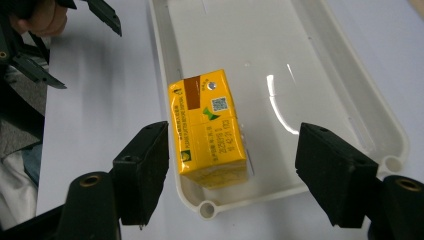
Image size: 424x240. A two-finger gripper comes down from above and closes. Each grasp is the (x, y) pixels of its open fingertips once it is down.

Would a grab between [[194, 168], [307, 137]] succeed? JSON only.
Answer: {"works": false, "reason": "finger_hits_object"}

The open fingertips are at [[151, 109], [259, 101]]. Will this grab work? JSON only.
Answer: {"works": true}

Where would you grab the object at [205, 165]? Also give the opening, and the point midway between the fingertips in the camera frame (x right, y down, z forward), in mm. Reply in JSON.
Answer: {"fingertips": [[166, 141], [251, 123]], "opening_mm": 65, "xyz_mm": [-2, 9, 163]}

